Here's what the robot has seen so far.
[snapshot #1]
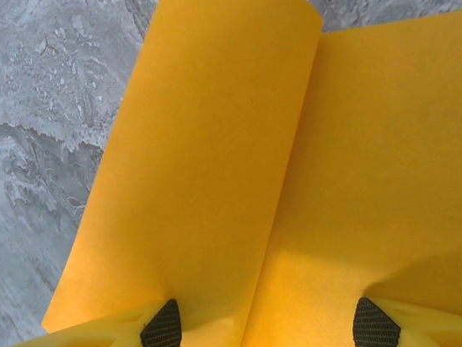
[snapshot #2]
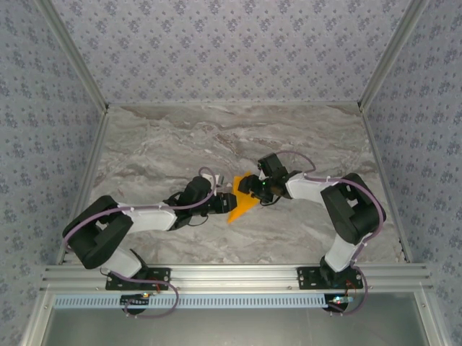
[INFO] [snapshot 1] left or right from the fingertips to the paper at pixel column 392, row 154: Right.
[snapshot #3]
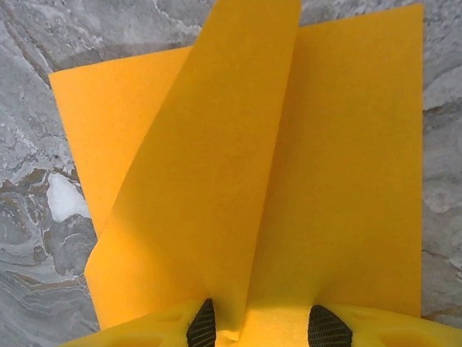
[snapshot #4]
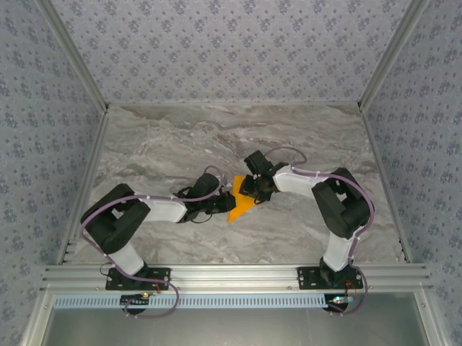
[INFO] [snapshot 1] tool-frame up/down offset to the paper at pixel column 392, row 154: 5 centimetres up.
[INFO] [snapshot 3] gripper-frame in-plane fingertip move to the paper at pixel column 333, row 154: 1 centimetre right / 5 centimetres up.
